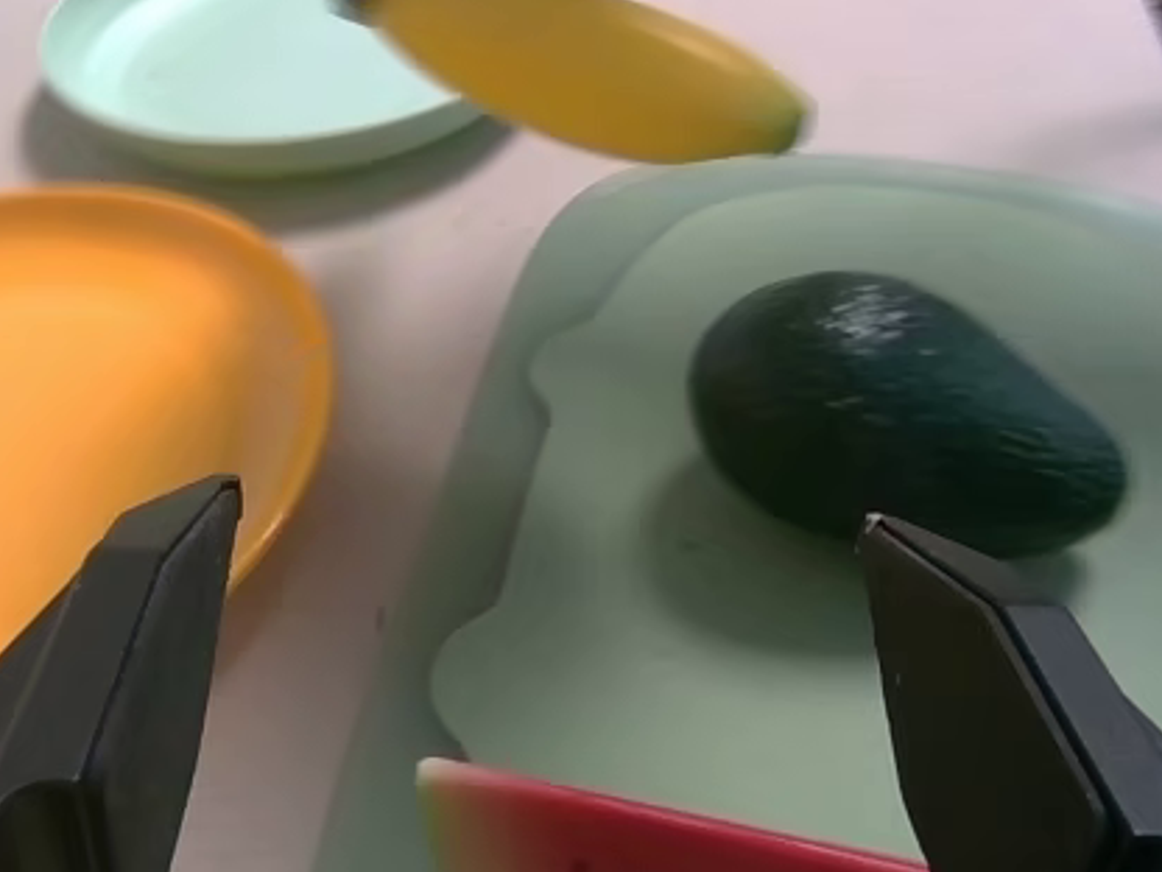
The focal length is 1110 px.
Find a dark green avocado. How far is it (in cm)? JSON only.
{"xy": [847, 395], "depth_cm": 20.1}
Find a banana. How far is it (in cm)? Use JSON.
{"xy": [557, 54], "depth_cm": 22.4}
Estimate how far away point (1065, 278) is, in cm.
28.6
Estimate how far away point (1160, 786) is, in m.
0.08
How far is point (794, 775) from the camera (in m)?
0.20
